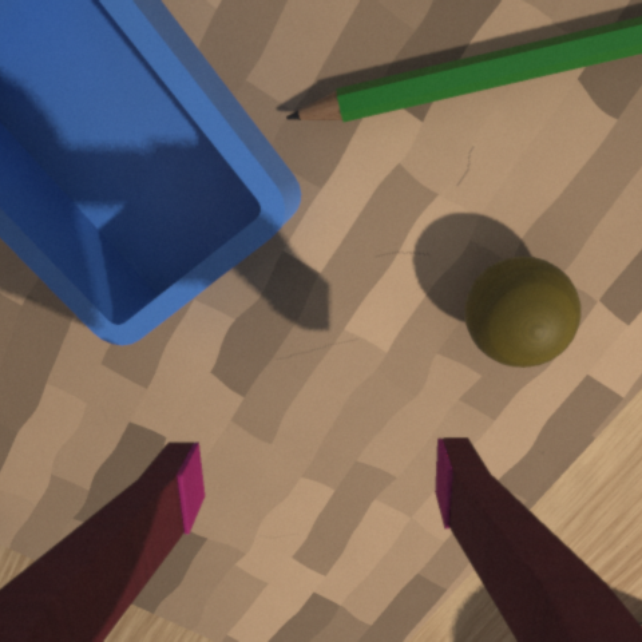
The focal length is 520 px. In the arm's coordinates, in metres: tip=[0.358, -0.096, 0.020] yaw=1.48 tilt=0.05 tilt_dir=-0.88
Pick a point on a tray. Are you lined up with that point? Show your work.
Tray: pixel (102, 153)
Spot straight below the gripper: (333, 373)
Gap right in the image: about -0.081 m
Gap up in the image: about 0.088 m
Image right, in the arm's axes = (cos(yaw), sin(yaw)) = (cos(1.48), sin(1.48)) = (0.091, 0.996)
Image up, in the arm's axes = (-sin(yaw), cos(yaw)) = (-0.996, 0.091)
Move = gap right * image right + gap up * image up = -0.081 * (0.091, 0.996) + 0.088 * (-0.996, 0.091) = (-0.095, -0.073) m
New position = tip + move = (0.358, -0.096) + (-0.095, -0.073) = (0.263, -0.169) m
Distance to move = sqrt((-0.095)^2 + (-0.073)^2) = 0.120 m
Lined up (within 0.02 m)? 0.120 >= 0.02, so no
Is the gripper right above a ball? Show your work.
Ball: pixel (522, 312)
Spot straight below the gripper: (333, 373)
Gap right in the image: about 0.065 m
Gap up in the image: about 0.040 m
Image right, in the arm's axes = (cos(yaw), sin(yaw)) = (cos(1.48), sin(1.48)) = (0.091, 0.996)
Image up, in the arm's axes = (-sin(yaw), cos(yaw)) = (-0.996, 0.091)
Move = gap right * image right + gap up * image up = 0.065 * (0.091, 0.996) + 0.040 * (-0.996, 0.091) = (-0.034, 0.068) m
New position = tip + move = (0.358, -0.096) + (-0.034, 0.068) = (0.324, -0.028) m
Distance to move = sqrt((-0.034)^2 + 0.068^2) = 0.076 m
Lined up (within 0.02 m)? 0.076 >= 0.02, so no
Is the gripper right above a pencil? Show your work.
Pencil: pixel (520, 63)
Spot straight below the gripper: (333, 373)
Gap right in the image: about 0.064 m
Gap up in the image: about 0.115 m
Image right, in the arm's axes = (cos(yaw), sin(yaw)) = (cos(1.48), sin(1.48)) = (0.091, 0.996)
Image up, in the arm's axes = (-sin(yaw), cos(yaw)) = (-0.996, 0.091)
Move = gap right * image right + gap up * image up = 0.064 * (0.091, 0.996) + 0.115 * (-0.996, 0.091) = (-0.109, 0.074) m
New position = tip + move = (0.358, -0.096) + (-0.109, 0.074) = (0.249, -0.022) m
Distance to move = sqrt((-0.109)^2 + 0.074^2) = 0.132 m
Lined up (within 0.02 m)? 0.132 >= 0.02, so no
